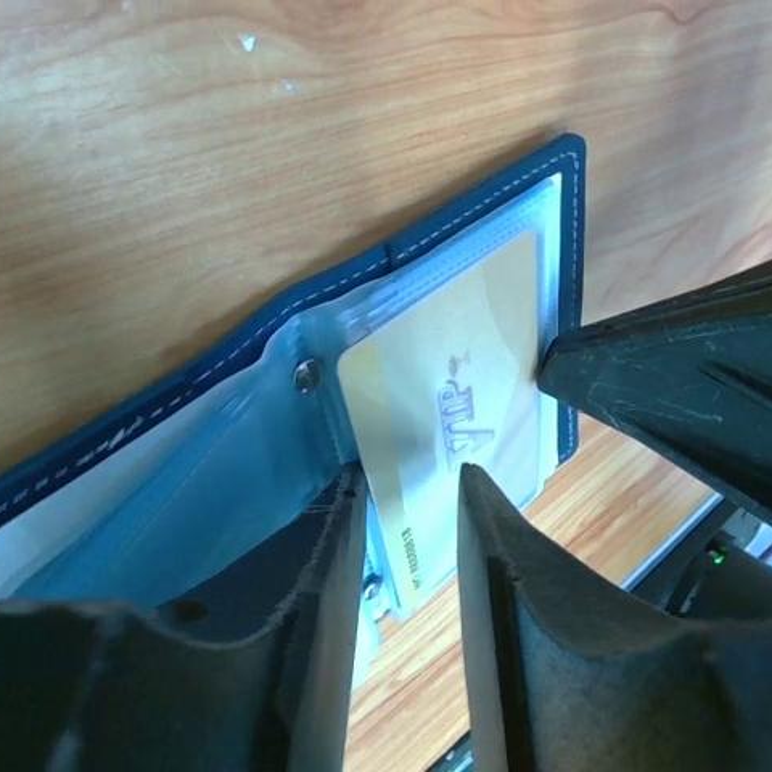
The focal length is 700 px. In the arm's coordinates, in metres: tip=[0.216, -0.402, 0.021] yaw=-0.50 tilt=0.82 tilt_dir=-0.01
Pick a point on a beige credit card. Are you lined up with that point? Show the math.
Beige credit card: at (439, 370)
Spot straight below the gripper: (403, 470)
Offset right in the image ≈ 0.011 m
Offset up in the image ≈ 0.020 m
Image right, in the arm's axes = (cos(yaw), sin(yaw)) = (cos(-0.50), sin(-0.50)) = (0.878, -0.479)
Image up, in the arm's axes = (-sin(yaw), cos(yaw)) = (0.479, 0.878)
Move = offset right · image right + offset up · image up = 0.011 · (0.878, -0.479) + 0.020 · (0.479, 0.878) = (0.019, 0.012) m
Target = tip + move = (0.216, -0.402) + (0.019, 0.012) = (0.235, -0.390) m
Distance to move = √(0.019² + 0.012²) = 0.022 m
Lined up (within 0.02 m)? 0.022 ≥ 0.02, so no
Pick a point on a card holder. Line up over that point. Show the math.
Card holder: at (131, 510)
Spot straight below the gripper: (403, 470)
Offset right in the image ≈ -0.056 m
Offset up in the image ≈ 0.017 m (measured in the arm's xy plane; from this camera angle, the point appears below the landing spot)
Image right, in the arm's axes = (cos(yaw), sin(yaw)) = (cos(-0.50), sin(-0.50)) = (0.878, -0.479)
Image up, in the arm's axes = (-sin(yaw), cos(yaw)) = (0.479, 0.878)
Move = offset right · image right + offset up · image up = -0.056 · (0.878, -0.479) + 0.017 · (0.479, 0.878) = (-0.041, 0.042) m
Target = tip + move = (0.216, -0.402) + (-0.041, 0.042) = (0.175, -0.360) m
Distance to move = √((-0.041)² + 0.042²) = 0.059 m
Lined up to begin with (within 0.02 m)? 0.059 ≥ 0.02, so no
